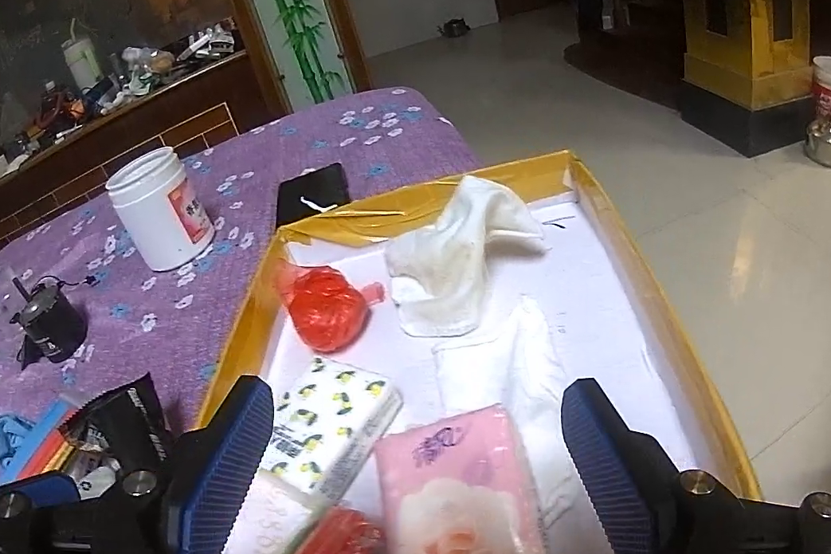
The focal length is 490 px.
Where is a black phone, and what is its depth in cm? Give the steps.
Position in the image: (315, 187)
Edges: (276, 205), (347, 180)
Apparent span = √((347 - 276)² + (205 - 180)²) = 75 px
Actual span ≈ 8.1 cm
Depth = focal length × actual span / apparent span = 490 × 8.1 / 75 = 52.9 cm
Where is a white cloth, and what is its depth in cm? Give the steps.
Position in the image: (457, 263)
Edges: (398, 316), (525, 204)
Apparent span = √((525 - 398)² + (316 - 204)²) = 169 px
Actual span ≈ 10.2 cm
Depth = focal length × actual span / apparent span = 490 × 10.2 / 169 = 29.6 cm
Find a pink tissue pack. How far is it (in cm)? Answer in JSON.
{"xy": [466, 519], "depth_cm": 15.4}
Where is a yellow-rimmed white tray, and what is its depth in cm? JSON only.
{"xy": [616, 308], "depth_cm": 25.8}
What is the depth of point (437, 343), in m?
0.28
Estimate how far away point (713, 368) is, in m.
1.02
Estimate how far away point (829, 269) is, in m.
1.10
